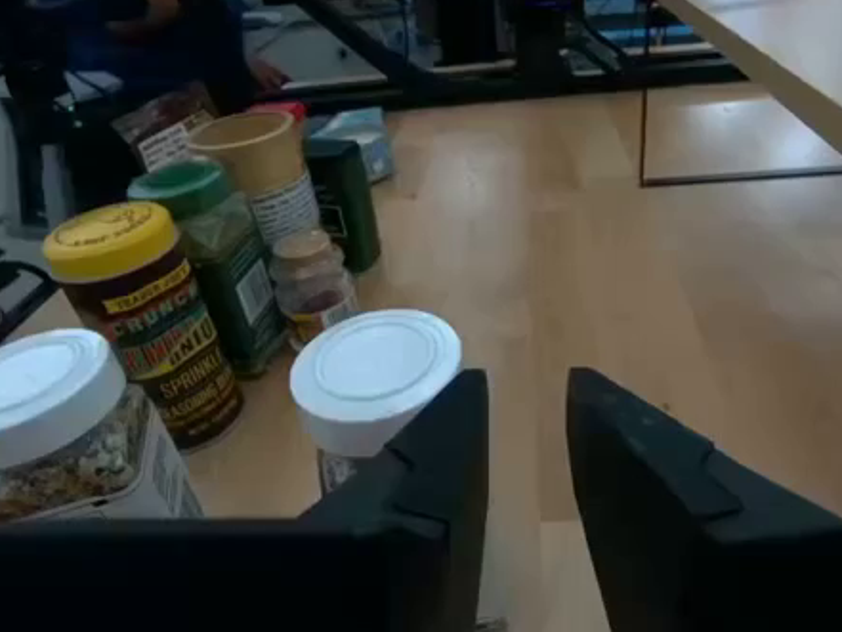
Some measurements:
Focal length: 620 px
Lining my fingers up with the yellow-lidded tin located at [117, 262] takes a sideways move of 15.2 centimetres to the left.
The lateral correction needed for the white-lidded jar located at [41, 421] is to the left.
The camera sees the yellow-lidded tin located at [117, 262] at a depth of 24.5 centimetres.
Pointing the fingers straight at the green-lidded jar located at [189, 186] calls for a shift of 14.2 centimetres to the left and 0.1 centimetres up.
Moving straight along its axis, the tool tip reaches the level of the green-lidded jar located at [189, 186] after 19.1 centimetres.
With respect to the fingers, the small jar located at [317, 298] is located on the left.
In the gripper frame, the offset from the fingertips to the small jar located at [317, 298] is 9.3 centimetres to the left, 6.4 centimetres down and 21.4 centimetres forward.
